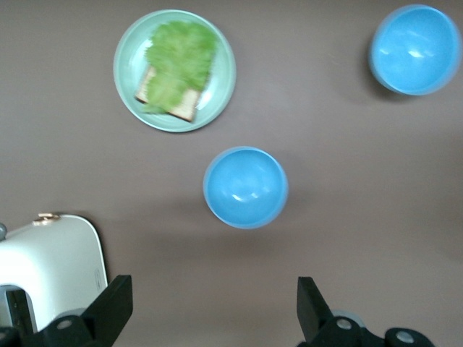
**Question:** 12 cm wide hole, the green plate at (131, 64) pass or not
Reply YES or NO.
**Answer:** NO

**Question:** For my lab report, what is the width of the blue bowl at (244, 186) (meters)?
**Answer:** 0.141 m, roughly.

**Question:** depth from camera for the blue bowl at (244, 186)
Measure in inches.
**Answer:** 19.9 in from the camera.

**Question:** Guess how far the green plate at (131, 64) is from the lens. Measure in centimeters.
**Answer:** About 47.9 cm.

